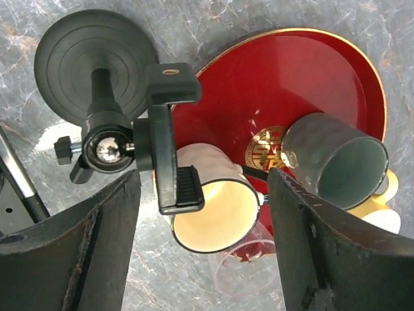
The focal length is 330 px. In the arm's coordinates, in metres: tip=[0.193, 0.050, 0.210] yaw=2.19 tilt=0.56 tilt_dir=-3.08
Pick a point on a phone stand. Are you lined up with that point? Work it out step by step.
Phone stand: pixel (106, 90)
Going straight down, the gripper lands at: (143, 80)
Gap right in the image ≈ -0.036 m
Gap up in the image ≈ 0.013 m, after correcting for the viewing angle (in raw pixels, the point is below the landing spot)
Image right, in the arm's axes = (cos(yaw), sin(yaw)) = (cos(2.19), sin(2.19)) = (-0.580, 0.814)
Image up, in the arm's axes = (-sin(yaw), cos(yaw)) = (-0.814, -0.580)
Move = gap right · image right + gap up · image up = -0.036 · (-0.580, 0.814) + 0.013 · (-0.814, -0.580) = (0.010, -0.037) m
Goal = tip + move = (0.193, 0.050) + (0.010, -0.037) = (0.203, 0.013) m
Length of the move = √(0.010² + (-0.037)²) = 0.038 m
Lined up (within 0.02 m)? 0.038 ≥ 0.02, so no
